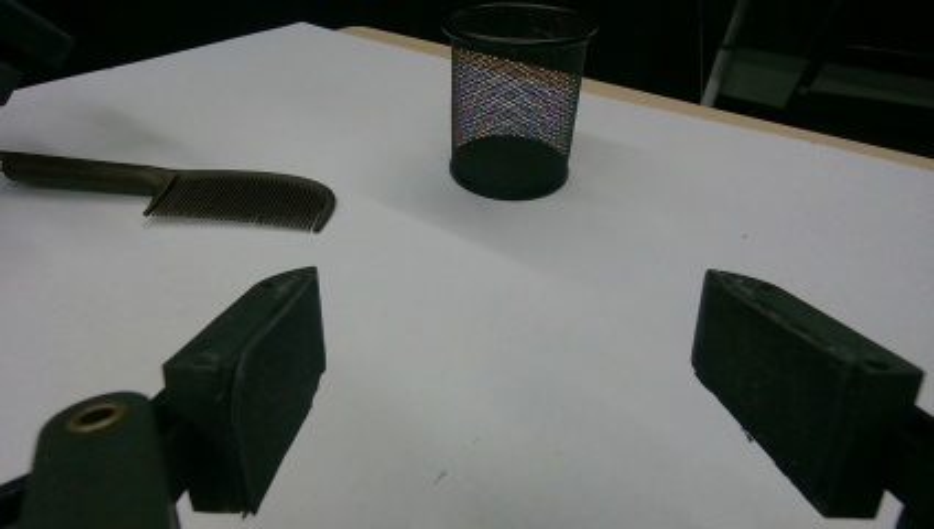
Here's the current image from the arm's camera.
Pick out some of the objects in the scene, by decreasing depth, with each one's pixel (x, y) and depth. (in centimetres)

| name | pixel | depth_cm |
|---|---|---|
| dark brown comb | [291, 201] | 29.8 |
| black mesh pen holder | [516, 67] | 25.5 |

